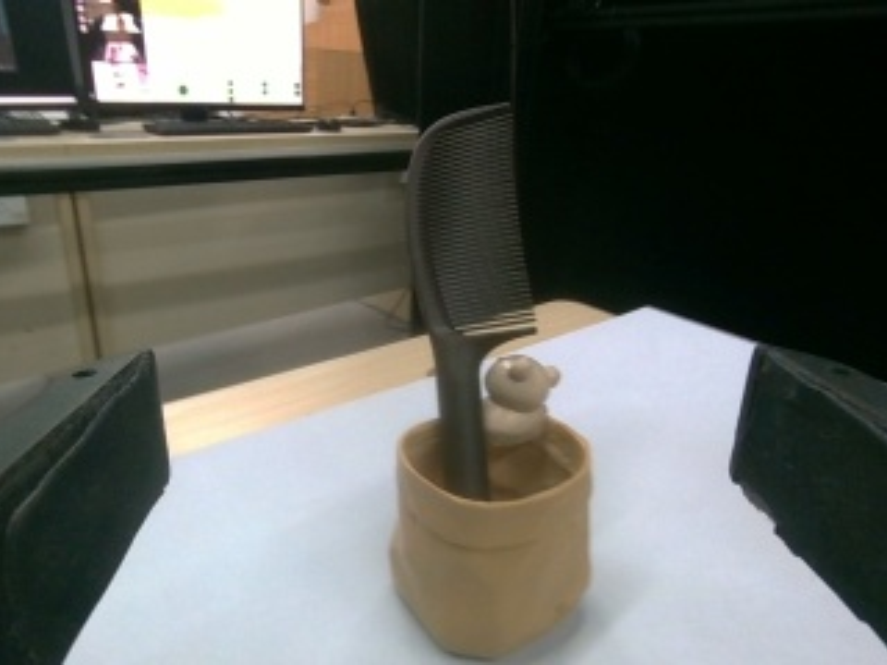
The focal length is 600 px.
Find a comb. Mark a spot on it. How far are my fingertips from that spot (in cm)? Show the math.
Where the fingertips would meet: at (443, 367), depth ≈ 11.2 cm
Comb: at (472, 289), depth ≈ 25.3 cm
Forward = object depth - fingertip depth = 25.3 - 11.2 = 14.1 cm
Right of the fingertips ≈ 2.6 cm
Down from the fingertips ≈ -2.4 cm
Total distance = √(forward² + right² + down²) = √(14.1² + 2.6² + (-2.4)²) = 14.5 cm
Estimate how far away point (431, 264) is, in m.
0.26
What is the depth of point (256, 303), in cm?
157.6
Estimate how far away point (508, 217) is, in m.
0.26
